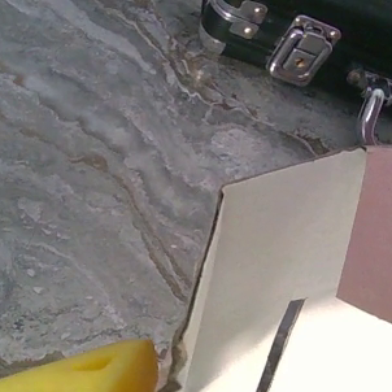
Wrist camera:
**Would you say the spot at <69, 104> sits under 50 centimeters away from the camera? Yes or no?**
Yes.

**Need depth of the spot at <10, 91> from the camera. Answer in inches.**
Approx. 9.1 inches.

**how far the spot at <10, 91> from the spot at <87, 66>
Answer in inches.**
Approx. 1.5 inches.

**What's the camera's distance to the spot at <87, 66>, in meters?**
Approx. 0.252 meters.

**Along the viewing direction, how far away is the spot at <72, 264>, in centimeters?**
Approx. 19.9 centimeters.

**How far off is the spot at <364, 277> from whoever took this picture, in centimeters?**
Approx. 9.2 centimeters.

